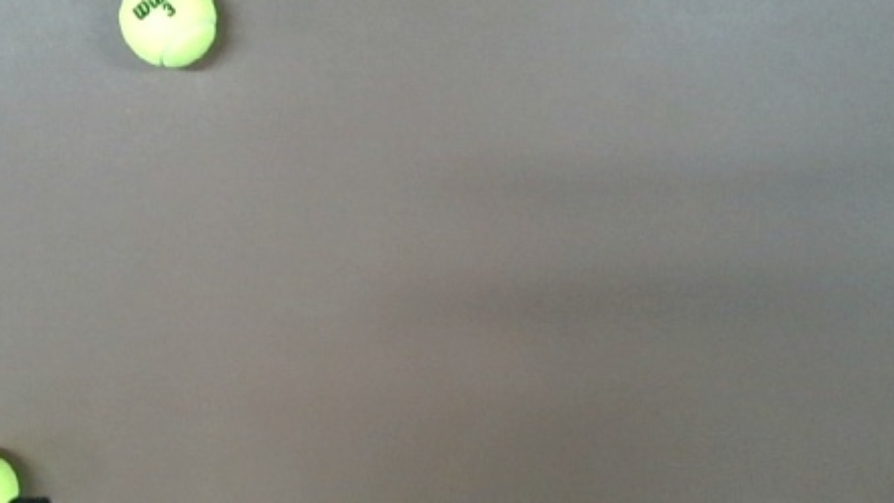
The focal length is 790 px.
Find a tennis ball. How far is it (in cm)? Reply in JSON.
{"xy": [168, 7], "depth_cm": 54.1}
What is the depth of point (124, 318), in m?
0.650
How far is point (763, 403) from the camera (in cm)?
68.3
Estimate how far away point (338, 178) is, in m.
0.630
